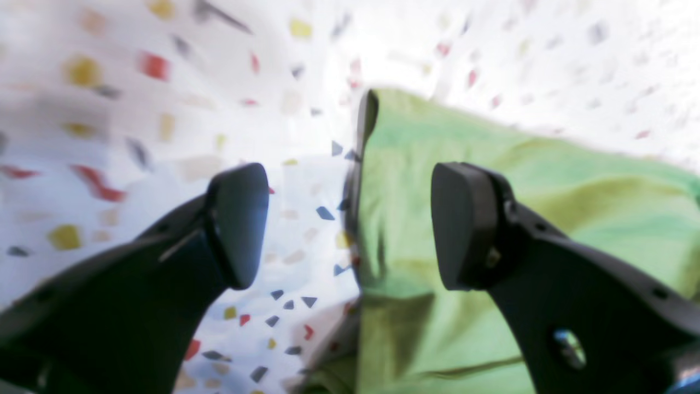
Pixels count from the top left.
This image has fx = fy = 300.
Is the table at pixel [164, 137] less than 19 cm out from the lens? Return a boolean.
True
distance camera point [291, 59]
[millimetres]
145 mm.
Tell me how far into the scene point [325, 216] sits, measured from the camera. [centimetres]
17.4 cm.
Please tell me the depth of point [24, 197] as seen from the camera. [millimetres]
122 mm.
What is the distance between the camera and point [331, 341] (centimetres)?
20.3 cm.
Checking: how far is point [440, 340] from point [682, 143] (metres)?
0.285 m.
